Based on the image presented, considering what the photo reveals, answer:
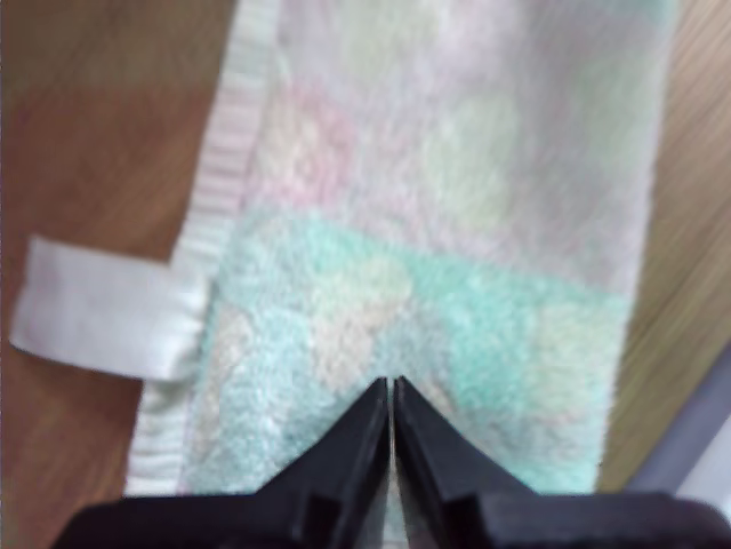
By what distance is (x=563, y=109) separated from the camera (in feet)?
0.520

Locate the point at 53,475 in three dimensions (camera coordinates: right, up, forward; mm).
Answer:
(-86, -52, 139)

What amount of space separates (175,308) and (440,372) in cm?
7.5

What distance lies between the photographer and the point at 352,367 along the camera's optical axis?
143mm

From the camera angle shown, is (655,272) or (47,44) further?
(655,272)

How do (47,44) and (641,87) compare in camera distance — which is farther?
(641,87)

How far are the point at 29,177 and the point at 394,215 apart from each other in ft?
0.327

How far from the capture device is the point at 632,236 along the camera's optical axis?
0.162 m

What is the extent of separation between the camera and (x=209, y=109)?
0.148m

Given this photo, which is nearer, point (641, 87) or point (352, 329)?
point (352, 329)

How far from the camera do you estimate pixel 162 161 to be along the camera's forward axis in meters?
0.145

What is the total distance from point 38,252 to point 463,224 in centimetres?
11.7

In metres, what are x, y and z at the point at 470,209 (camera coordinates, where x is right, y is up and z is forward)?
(0.028, 0.021, 0.152)

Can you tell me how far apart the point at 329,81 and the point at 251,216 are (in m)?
0.044

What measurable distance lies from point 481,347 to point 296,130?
0.081 meters

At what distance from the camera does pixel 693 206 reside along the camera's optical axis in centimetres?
17.1

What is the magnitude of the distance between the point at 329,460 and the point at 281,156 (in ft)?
0.285

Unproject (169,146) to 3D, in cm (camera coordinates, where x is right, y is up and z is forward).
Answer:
(-5.7, 3.7, 14.5)

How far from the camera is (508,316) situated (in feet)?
0.497

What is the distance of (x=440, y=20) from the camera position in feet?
0.491

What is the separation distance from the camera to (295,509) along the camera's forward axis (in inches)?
2.21
